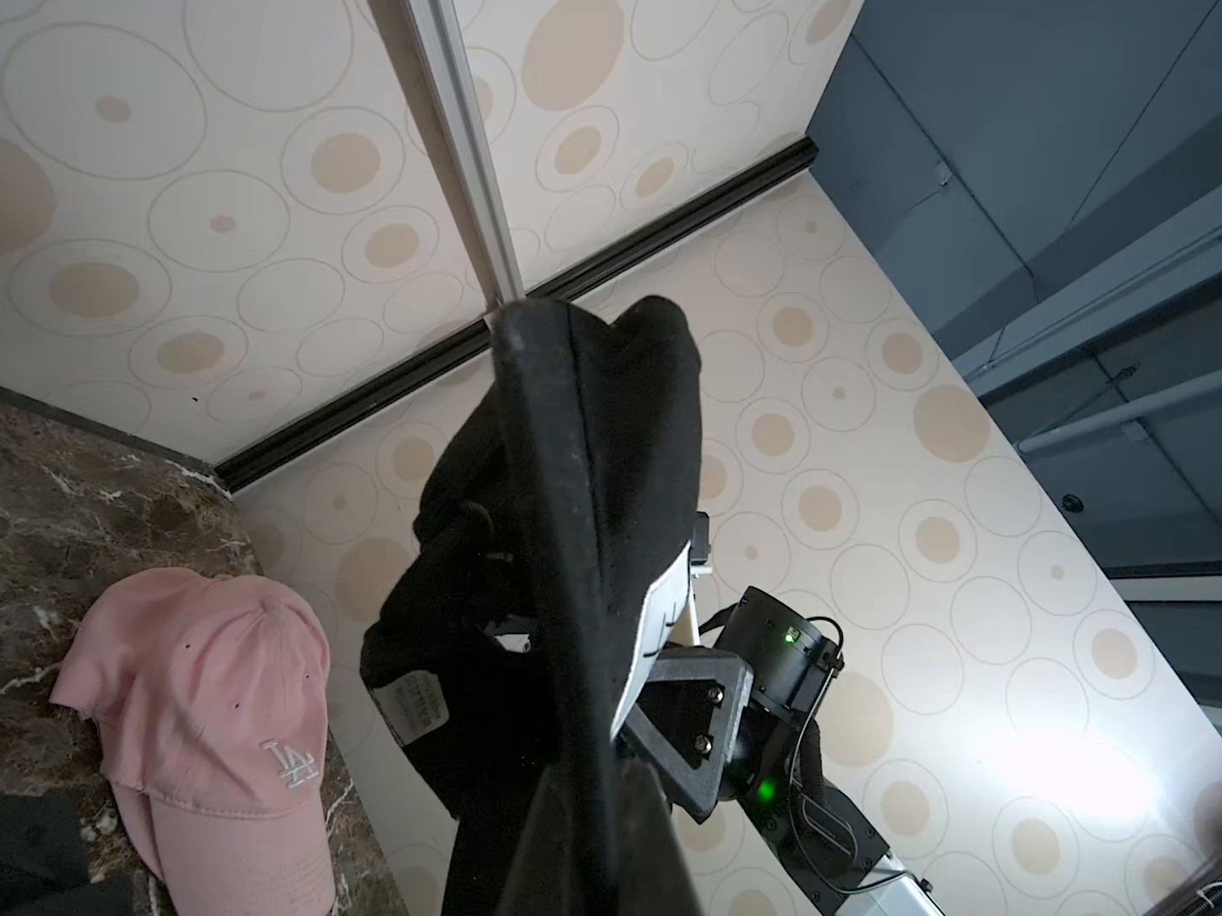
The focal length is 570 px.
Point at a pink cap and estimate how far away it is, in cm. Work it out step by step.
Position in the image: (197, 664)
Opposite edges: (135, 574), (327, 912)
Span in pixels = √((327 - 135)² + (912 - 574)²) = 389 px
Real span ≈ 28.0 cm
Depth = focal length · real span / span in pixels = 570 · 28.0 / 389 = 41.0 cm
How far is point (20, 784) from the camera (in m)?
0.320
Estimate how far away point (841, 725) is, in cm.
71.2
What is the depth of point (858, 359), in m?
0.814
